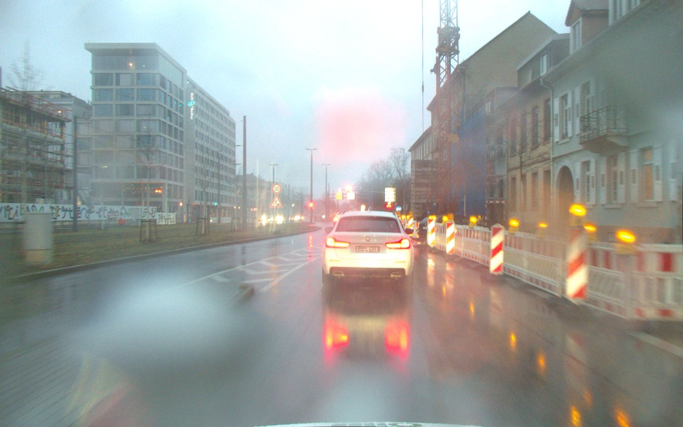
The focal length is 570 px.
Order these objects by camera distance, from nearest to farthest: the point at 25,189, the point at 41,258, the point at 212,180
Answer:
1. the point at 41,258
2. the point at 25,189
3. the point at 212,180

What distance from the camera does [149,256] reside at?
1697 cm

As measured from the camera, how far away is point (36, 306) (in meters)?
13.6

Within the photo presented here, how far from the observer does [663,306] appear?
25.2ft

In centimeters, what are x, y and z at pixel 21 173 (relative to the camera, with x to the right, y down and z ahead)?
(-930, -101, 1641)

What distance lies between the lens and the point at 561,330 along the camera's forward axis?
861 cm

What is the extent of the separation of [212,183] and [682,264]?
28.4 m

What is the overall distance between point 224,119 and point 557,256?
26.9 meters

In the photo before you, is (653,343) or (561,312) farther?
(561,312)

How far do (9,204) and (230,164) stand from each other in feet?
140

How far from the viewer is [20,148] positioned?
53.8 feet

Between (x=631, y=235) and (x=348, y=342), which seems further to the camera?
(x=348, y=342)

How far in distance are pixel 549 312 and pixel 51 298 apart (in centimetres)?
1138

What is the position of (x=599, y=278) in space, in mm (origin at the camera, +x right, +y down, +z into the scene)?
(3543, 921, 8062)

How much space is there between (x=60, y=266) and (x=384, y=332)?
8044 mm

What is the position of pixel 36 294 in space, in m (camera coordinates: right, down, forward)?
(-7.38, 1.91, 13.64)

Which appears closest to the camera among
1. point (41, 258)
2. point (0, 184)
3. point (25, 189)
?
point (41, 258)

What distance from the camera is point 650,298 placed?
7.93 m

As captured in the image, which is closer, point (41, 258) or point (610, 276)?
point (610, 276)

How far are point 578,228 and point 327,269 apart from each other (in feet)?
14.2

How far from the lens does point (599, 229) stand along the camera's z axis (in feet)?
26.4

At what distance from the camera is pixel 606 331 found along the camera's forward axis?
8139 millimetres

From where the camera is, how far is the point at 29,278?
37.4ft
